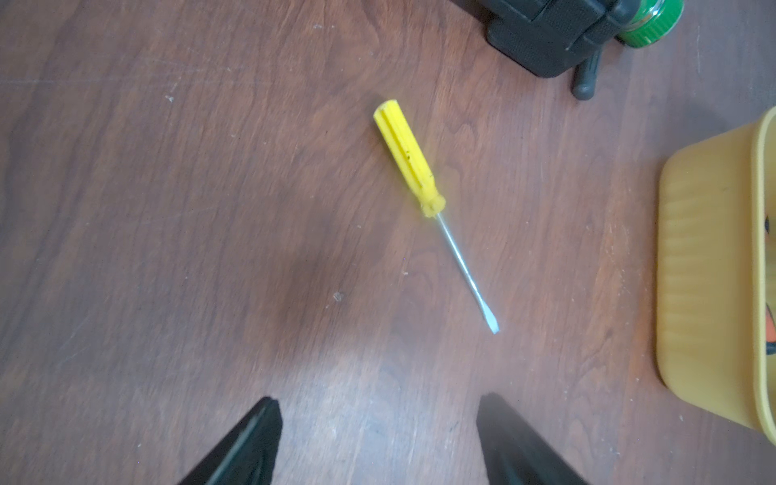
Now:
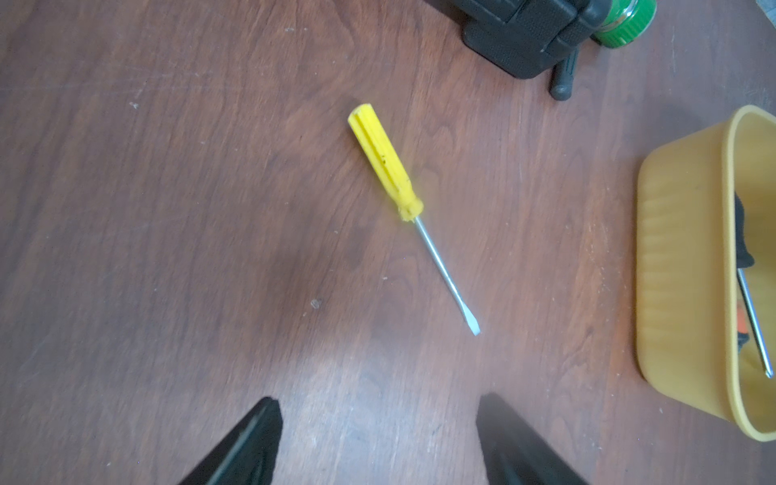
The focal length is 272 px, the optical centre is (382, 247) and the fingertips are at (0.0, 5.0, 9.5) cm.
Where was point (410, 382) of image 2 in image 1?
[429, 378]
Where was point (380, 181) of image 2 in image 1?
[403, 176]
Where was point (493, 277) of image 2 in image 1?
[513, 276]
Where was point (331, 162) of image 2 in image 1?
[355, 157]
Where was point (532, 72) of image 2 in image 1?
[555, 70]
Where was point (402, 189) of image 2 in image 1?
[426, 185]
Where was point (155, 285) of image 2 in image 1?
[186, 273]
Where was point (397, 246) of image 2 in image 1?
[418, 242]
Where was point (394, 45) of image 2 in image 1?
[418, 43]
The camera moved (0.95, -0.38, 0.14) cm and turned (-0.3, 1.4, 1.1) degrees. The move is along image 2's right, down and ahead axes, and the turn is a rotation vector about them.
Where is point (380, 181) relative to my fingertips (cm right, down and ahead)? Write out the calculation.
Same point in image 1: (403, 176)
Lens distortion: small
With the camera's turn undone = (403, 176) rotated by (0.3, -1.4, -1.1) degrees = (395, 174)
Disparity in x = 395 - 380 = 15 px
Pixels from centre = 395 - 382 = 13 px
Depth = (focal length * move right - pixels from centre * move ahead) / disparity = (272 * 0.95 - 13 * 0.14) / 15 = (258.4 - 1.82) / 15 = 256.58 / 15 = 17.1 cm
Right of the camera ~ -0.2 cm
Down from the camera ~ -3.9 cm
From the fingertips = (right, down, depth) - fingertips = (-0.2, -3.9, 17.1) - (0.0, 5.0, 9.5) = (-0.2, -8.9, 7.6) cm
Between the fingers? no
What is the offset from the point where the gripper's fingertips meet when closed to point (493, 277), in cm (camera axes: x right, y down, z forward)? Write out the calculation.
Same point in image 1: (513, 276)
Lens distortion: small
With the camera's turn undone = (513, 276) rotated by (0.3, -1.4, -1.1) degrees = (505, 272)
Disparity in x = 505 - 493 = 12 px
Pixels from centre = 505 - 382 = 123 px
Depth = (focal length * move right - pixels from centre * move ahead) / disparity = (272 * 0.95 - 123 * 0.14) / 12 = (258.4 - 17.22) / 12 = 241.18 / 12 = 20.1 cm
Right of the camera = (x - centre x) * depth / focal length = (493 - 382) * 20.1 / 272 = 8.2 cm
Down from the camera = (y - centre y) * depth / focal length = (277 - 247) * 20.1 / 272 = 2.2 cm
From the fingertips = (right, down, depth) - fingertips = (8.2, 2.2, 20.1) - (0.0, 5.0, 9.5) = (8.2, -2.8, 10.6) cm
Between the fingers? no
